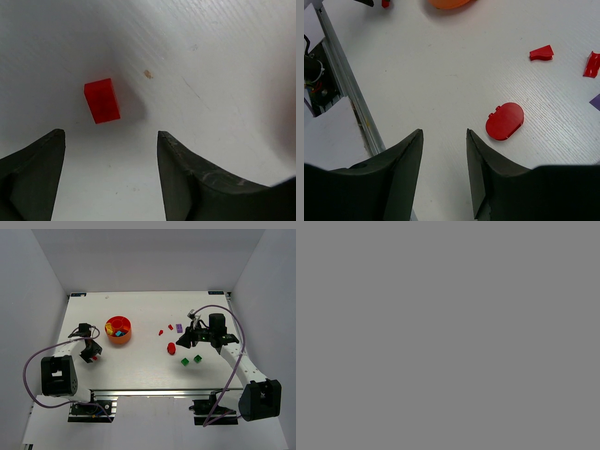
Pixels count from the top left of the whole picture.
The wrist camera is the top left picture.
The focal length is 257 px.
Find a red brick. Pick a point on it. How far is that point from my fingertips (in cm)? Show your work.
Where the fingertips would meet: at (109, 135), depth ≈ 14.9 cm
Red brick: at (102, 100), depth ≈ 14.9 cm
Ahead = object depth - fingertip depth = 14.9 - 14.9 = 0.0 cm
Right of the fingertips ≈ -0.4 cm
Down from the fingertips ≈ -2.0 cm
Total distance = √(ahead² + right² + down²) = √(0.0² + (-0.4)² + (-2.0)²) = 2.0 cm
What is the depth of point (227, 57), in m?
0.147
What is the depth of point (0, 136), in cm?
17.0
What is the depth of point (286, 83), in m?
0.159
